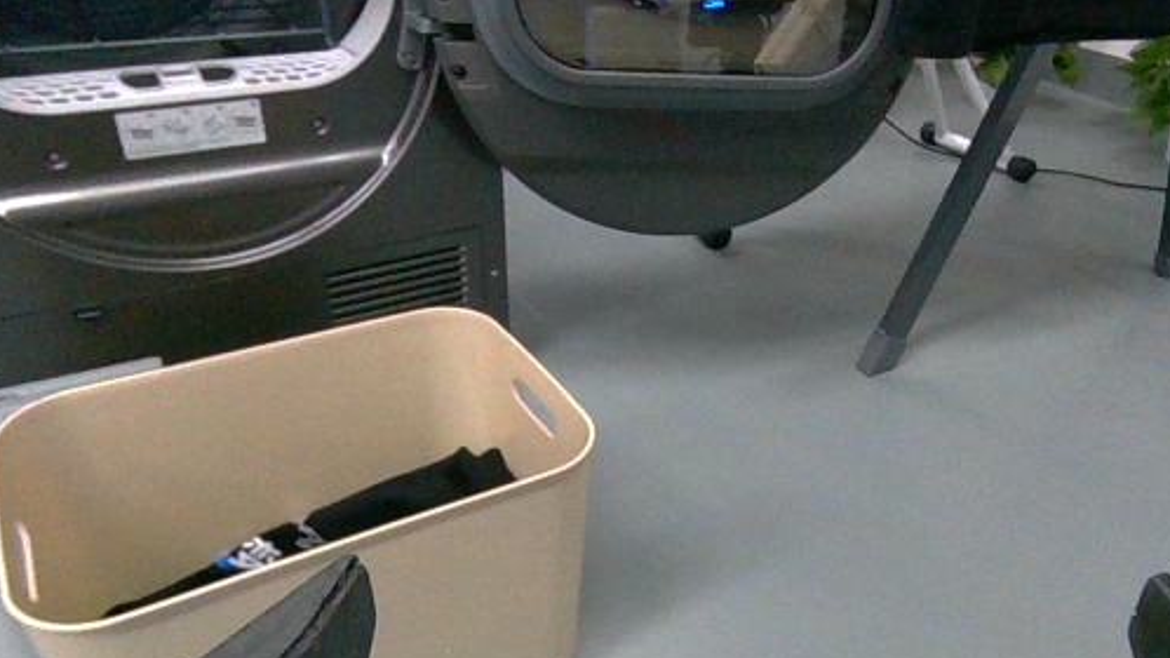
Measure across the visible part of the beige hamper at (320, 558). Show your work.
Physical size ≈ 32.9 cm
Endpoints: (22, 627), (585, 498)
Size in pixels = √((585 - 22)² + (627 - 498)²) = 578 px
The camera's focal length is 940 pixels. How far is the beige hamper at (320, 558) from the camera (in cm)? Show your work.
Distance from the camera = focal length × physical size / size in pixels = 940 × 32.9 / 578 = 53.5 cm
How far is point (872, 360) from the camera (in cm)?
130.7
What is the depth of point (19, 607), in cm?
50.7
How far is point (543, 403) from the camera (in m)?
0.76
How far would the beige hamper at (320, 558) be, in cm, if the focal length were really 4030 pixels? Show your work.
Distance from the camera = focal length × physical size / size in pixels = 4030 × 32.9 / 578 = 229.4 cm
